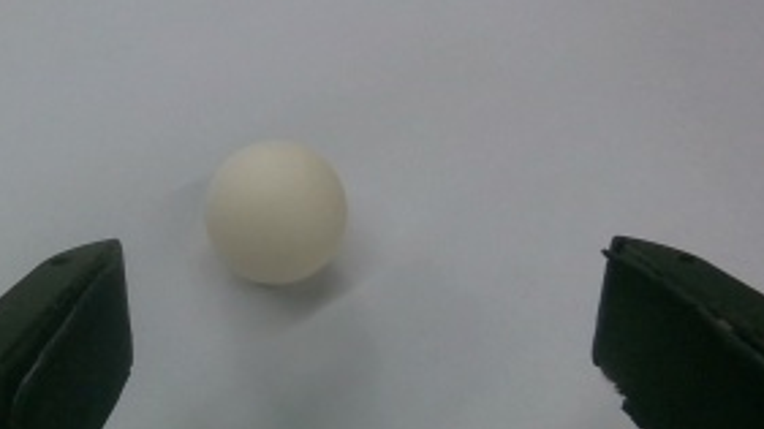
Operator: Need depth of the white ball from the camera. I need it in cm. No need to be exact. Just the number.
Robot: 15
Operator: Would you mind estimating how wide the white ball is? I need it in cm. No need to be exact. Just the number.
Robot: 4
